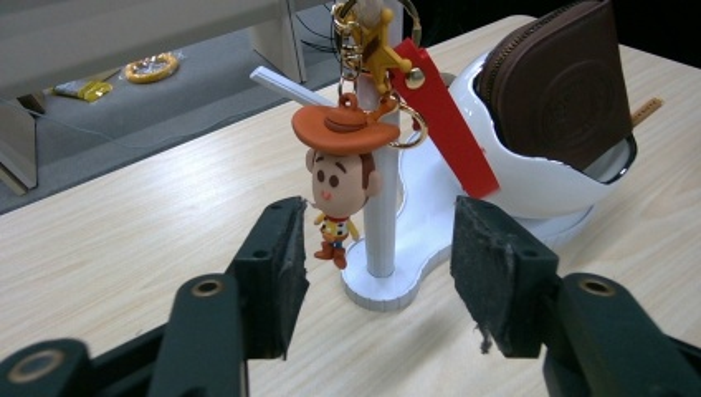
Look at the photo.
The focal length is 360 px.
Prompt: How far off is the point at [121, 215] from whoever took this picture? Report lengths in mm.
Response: 331 millimetres

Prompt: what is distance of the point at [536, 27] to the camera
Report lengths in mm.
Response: 208 millimetres

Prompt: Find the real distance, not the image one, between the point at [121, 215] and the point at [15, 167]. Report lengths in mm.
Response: 1363 millimetres

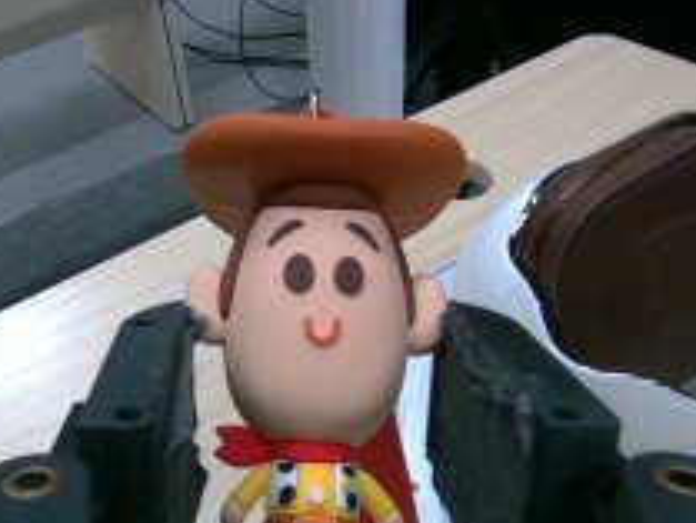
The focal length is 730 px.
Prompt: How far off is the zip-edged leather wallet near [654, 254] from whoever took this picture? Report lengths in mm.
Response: 288 millimetres

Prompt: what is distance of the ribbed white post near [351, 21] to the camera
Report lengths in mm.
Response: 143 millimetres

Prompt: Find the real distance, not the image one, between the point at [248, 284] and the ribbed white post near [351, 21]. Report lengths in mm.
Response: 80 millimetres

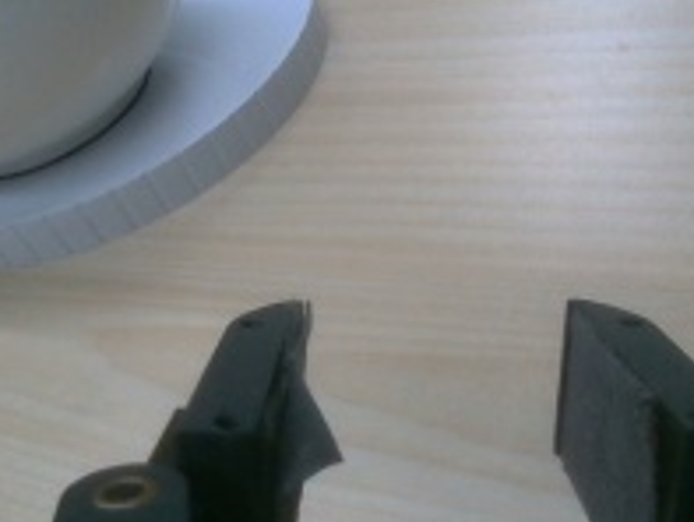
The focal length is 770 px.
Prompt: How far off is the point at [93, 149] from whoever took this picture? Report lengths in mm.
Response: 230 millimetres

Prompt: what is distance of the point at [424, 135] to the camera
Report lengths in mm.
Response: 213 millimetres

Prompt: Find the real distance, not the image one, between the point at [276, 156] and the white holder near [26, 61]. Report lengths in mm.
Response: 70 millimetres

